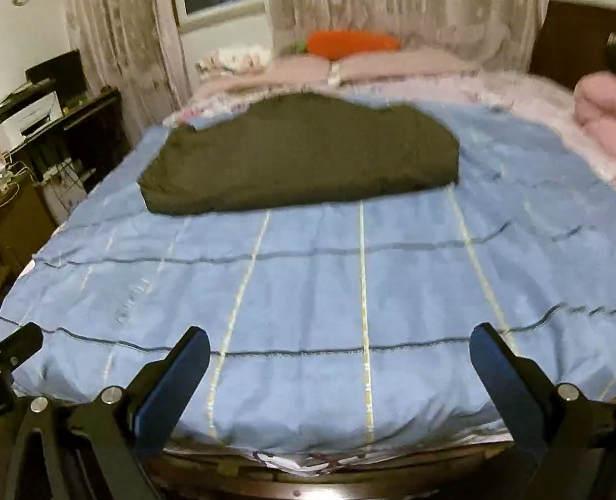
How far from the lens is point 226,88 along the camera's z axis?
1.278 metres

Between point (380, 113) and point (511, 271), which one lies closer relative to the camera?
point (511, 271)

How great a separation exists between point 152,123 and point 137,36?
58.1cm

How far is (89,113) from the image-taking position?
1.361m

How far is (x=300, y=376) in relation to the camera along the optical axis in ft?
0.944

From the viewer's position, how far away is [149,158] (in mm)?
841

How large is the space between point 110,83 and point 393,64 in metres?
1.776

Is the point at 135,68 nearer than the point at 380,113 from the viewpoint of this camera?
No

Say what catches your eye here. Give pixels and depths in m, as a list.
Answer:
- orange cushion [352, 42]: 1.322 m

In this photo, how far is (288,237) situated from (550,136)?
0.737 meters

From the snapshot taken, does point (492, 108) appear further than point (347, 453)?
Yes

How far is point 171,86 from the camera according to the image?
1575 mm

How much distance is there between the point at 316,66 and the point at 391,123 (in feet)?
3.262

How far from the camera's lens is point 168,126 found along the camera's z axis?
40.93 inches

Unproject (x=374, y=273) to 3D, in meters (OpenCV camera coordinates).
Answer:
(0.081, 0.029, 0.380)

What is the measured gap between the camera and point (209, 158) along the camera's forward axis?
54.0 cm

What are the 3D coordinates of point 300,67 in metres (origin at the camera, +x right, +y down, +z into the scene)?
(-0.052, -0.846, 1.282)

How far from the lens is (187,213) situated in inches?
21.20
